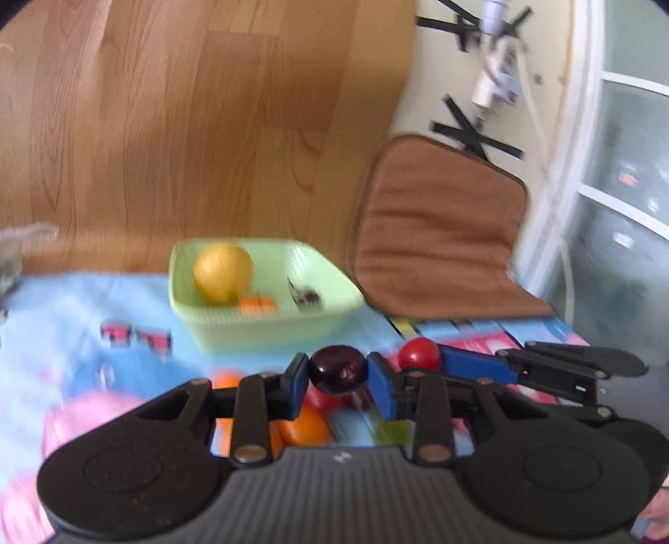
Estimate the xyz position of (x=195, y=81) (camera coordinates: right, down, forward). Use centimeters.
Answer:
(-17.2, -24.1, 27.7)

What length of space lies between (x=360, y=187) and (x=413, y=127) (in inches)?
4.93

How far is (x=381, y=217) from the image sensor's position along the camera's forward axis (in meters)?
0.452

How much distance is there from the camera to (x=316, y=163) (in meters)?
0.396

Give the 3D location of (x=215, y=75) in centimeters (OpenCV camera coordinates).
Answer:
(-14.9, -24.8, 28.0)

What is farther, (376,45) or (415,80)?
(415,80)

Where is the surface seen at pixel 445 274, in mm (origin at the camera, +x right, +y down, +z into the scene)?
(173, -22, 505)

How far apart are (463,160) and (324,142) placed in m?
0.228

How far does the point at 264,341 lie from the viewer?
252 millimetres

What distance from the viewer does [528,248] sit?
0.606 metres

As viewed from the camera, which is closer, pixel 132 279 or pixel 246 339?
pixel 246 339

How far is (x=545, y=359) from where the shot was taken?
6.06 inches

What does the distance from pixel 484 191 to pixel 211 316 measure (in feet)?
1.563

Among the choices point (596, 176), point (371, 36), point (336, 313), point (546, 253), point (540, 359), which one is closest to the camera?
point (540, 359)

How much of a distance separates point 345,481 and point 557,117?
0.751 m

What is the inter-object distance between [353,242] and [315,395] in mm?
296

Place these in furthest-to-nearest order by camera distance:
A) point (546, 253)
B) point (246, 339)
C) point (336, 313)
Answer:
point (546, 253) > point (336, 313) > point (246, 339)

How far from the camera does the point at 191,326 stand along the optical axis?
0.220 m

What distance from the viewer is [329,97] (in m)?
0.337

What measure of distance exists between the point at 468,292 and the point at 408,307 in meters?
0.147

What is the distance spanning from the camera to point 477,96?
1.287 feet

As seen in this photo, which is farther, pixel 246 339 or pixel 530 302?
pixel 530 302

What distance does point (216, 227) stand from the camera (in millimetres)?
398
